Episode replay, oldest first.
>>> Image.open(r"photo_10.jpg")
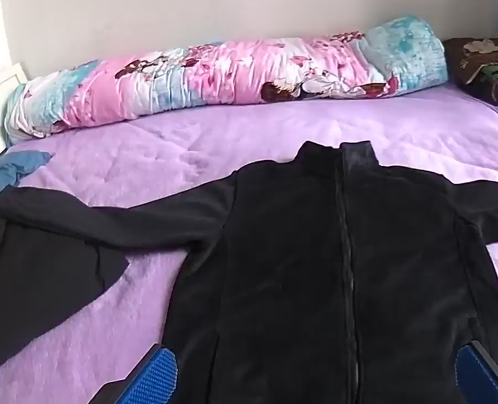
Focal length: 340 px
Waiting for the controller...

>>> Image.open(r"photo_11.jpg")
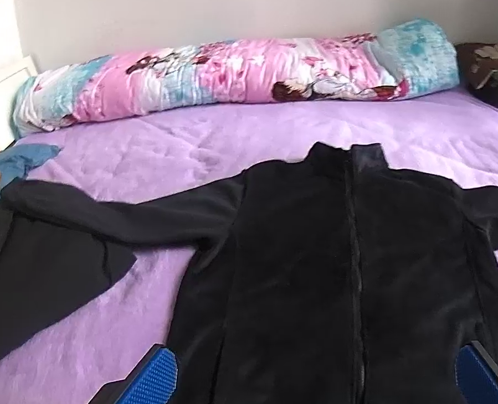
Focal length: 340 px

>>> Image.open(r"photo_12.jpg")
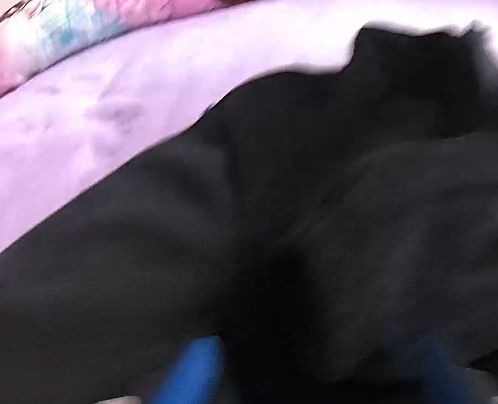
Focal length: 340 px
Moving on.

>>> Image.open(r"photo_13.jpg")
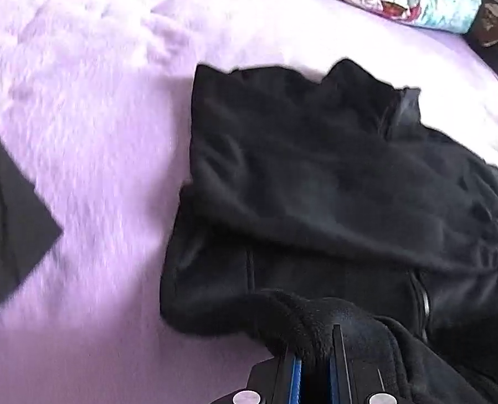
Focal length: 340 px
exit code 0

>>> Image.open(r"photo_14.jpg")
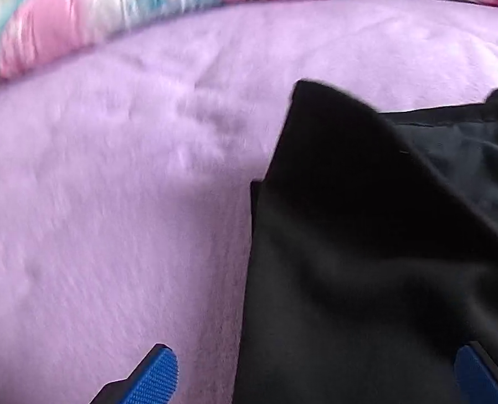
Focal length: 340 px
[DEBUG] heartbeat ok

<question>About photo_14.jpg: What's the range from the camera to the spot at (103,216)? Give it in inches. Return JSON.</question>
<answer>{"estimate_in": 13.7}</answer>
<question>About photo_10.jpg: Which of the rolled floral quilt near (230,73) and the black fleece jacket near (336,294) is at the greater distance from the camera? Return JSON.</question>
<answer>{"estimate": "rolled floral quilt"}</answer>
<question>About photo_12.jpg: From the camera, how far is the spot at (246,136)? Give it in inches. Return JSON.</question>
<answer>{"estimate_in": 10.4}</answer>
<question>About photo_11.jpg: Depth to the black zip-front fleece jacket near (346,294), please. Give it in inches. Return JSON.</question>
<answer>{"estimate_in": 20.1}</answer>
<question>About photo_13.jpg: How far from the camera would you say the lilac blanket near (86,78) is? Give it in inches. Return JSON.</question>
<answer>{"estimate_in": 17.7}</answer>
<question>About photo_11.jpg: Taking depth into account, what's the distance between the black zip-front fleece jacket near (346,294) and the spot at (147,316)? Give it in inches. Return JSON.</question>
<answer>{"estimate_in": 12.8}</answer>
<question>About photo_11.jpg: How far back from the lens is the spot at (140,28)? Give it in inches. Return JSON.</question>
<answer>{"estimate_in": 59.6}</answer>
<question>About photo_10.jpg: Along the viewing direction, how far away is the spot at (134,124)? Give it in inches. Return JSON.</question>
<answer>{"estimate_in": 50.4}</answer>
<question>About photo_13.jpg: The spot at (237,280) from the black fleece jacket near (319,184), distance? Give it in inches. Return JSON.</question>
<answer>{"estimate_in": 5.7}</answer>
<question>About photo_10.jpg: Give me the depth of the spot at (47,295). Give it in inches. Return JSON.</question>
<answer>{"estimate_in": 20.9}</answer>
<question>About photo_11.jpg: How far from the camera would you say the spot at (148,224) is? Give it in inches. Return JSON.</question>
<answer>{"estimate_in": 27.0}</answer>
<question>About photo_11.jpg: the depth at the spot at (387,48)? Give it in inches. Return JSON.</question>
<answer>{"estimate_in": 49.0}</answer>
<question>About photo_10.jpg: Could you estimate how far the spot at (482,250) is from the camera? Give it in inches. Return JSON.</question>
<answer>{"estimate_in": 20.7}</answer>
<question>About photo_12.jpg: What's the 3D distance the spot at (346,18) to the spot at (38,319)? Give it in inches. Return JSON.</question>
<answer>{"estimate_in": 24.0}</answer>
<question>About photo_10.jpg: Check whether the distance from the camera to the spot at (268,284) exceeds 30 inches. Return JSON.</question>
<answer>{"estimate": false}</answer>
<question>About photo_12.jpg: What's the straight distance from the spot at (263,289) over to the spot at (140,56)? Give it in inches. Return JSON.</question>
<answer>{"estimate_in": 20.8}</answer>
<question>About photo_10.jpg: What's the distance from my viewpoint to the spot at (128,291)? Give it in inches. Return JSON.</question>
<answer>{"estimate_in": 22.7}</answer>
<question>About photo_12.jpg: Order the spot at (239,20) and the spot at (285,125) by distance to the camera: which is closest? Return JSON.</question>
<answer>{"estimate": "spot at (285,125)"}</answer>
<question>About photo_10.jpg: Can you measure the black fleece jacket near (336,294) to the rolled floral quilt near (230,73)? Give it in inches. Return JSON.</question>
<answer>{"estimate_in": 38.6}</answer>
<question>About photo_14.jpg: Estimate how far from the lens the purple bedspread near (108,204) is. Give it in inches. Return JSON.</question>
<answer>{"estimate_in": 14.1}</answer>
